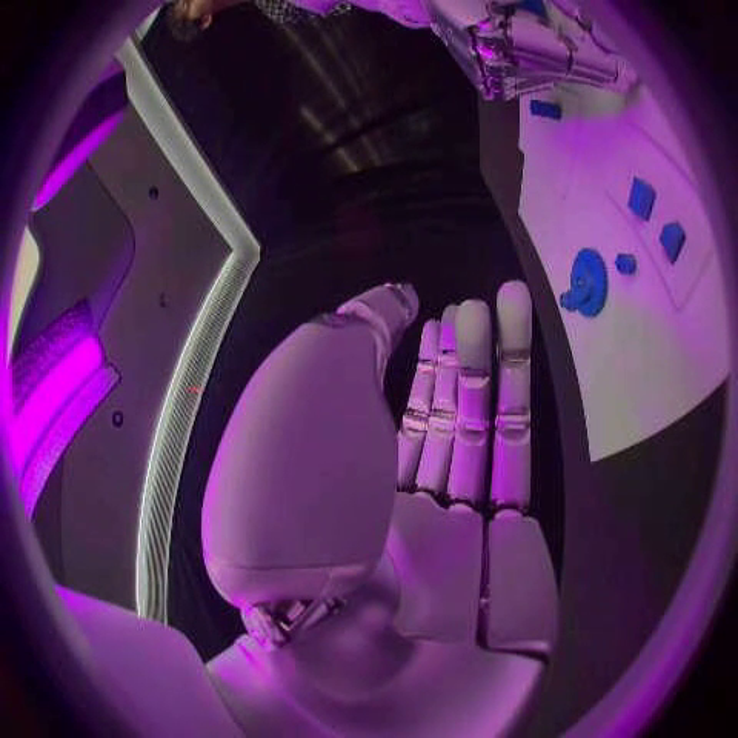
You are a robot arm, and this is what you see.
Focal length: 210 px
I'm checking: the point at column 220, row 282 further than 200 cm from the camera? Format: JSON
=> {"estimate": false}
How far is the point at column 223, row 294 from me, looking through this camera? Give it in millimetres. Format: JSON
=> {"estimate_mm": 1429}
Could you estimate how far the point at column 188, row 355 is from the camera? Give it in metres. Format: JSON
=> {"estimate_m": 1.280}
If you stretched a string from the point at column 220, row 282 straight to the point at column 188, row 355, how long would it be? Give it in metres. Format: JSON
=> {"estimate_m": 0.544}
